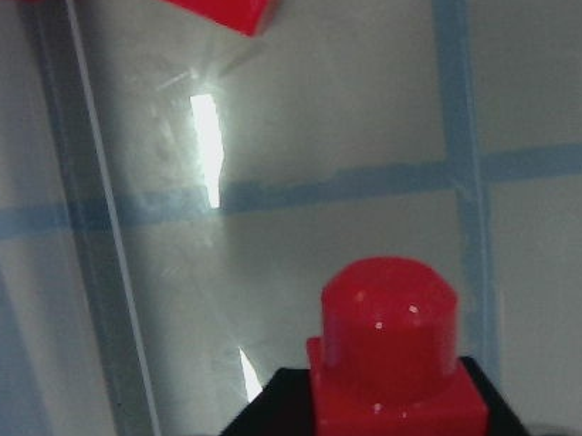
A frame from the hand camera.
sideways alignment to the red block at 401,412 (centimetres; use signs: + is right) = +0.3
